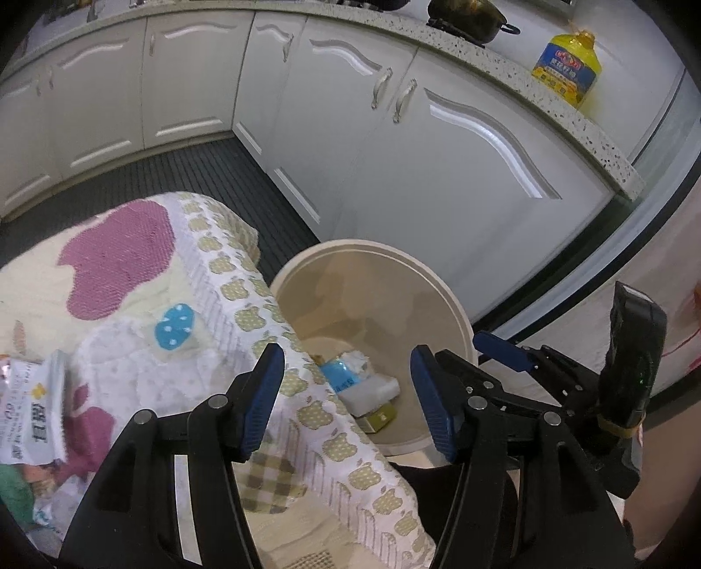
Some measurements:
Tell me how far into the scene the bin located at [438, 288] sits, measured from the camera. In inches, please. approximately 14.5 in
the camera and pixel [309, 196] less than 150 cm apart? yes
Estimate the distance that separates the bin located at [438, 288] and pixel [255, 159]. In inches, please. approximately 39.2 in
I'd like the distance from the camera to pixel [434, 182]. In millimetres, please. approximately 487 mm
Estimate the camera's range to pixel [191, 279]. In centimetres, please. approximately 18.1 cm
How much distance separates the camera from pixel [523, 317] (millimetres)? approximately 382 mm
